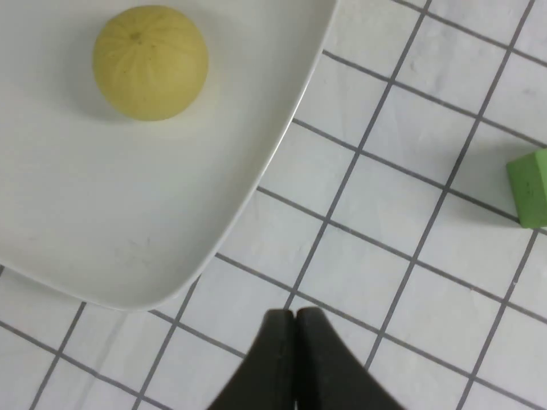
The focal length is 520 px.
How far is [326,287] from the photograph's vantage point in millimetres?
260

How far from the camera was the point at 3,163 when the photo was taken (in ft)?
0.884

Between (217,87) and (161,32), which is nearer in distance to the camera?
(161,32)

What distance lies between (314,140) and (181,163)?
0.228ft

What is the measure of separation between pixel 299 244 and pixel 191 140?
77 mm

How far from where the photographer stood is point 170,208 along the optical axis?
0.262 metres

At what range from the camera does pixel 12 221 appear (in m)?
0.265

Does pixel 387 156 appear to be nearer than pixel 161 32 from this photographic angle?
No

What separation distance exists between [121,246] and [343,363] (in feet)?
0.634

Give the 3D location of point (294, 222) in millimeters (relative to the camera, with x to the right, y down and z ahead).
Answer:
(11, 9, 265)

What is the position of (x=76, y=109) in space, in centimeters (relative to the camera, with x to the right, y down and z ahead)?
(-10.3, -5.0, 27.0)

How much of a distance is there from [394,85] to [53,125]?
7.01 inches

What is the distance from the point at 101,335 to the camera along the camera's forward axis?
26.3cm

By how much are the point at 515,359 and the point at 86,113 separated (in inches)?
9.75

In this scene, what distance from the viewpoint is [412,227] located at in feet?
0.858

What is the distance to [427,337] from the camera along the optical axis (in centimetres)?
25.4

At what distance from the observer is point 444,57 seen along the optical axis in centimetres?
27.1

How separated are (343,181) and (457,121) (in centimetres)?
6.6

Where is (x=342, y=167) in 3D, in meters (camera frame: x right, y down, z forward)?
(0.036, -0.019, 0.267)

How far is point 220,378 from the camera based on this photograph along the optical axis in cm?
25.8
